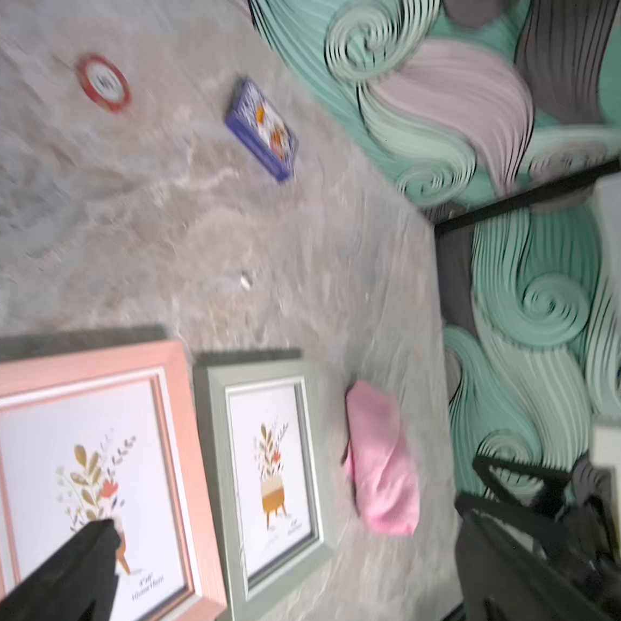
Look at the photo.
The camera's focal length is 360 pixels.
Accounting for perspective, the smaller of the red poker chip and the light-pink cloth at (x=377, y=464) is the red poker chip.
For the light-pink cloth at (x=377, y=464) to get to the red poker chip, it must be dragged across the image to the left.
In image terms, the vertical direction the light-pink cloth at (x=377, y=464) must move to reach the red poker chip is up.
toward the red poker chip, the camera-relative depth direction for the light-pink cloth at (x=377, y=464): closer
